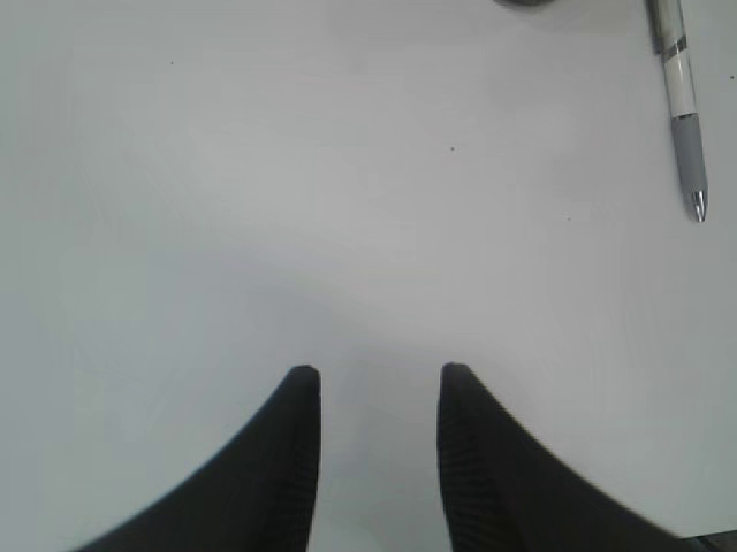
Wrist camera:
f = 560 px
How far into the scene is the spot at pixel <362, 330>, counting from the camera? Approximately 0.288 meters
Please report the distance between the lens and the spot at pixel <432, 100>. Approximately 0.291 meters
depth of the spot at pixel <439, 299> Approximately 0.291 meters
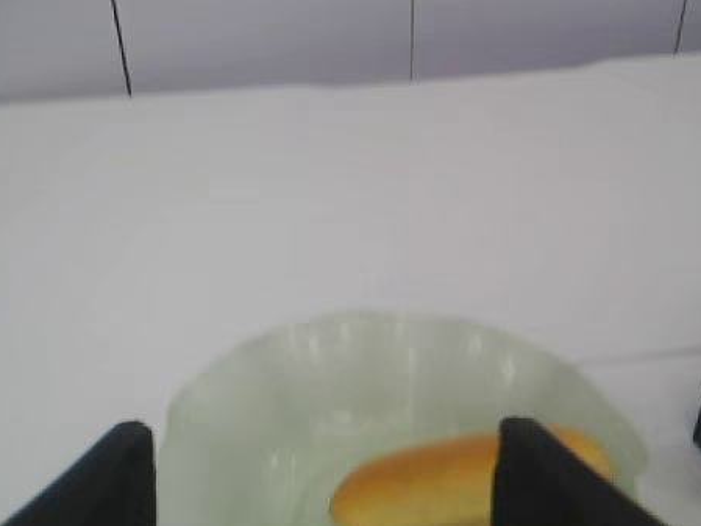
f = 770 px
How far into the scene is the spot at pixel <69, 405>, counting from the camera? Approximately 0.447 meters
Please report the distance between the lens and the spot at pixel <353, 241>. Approximately 0.612 meters
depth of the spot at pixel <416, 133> Approximately 0.809 meters
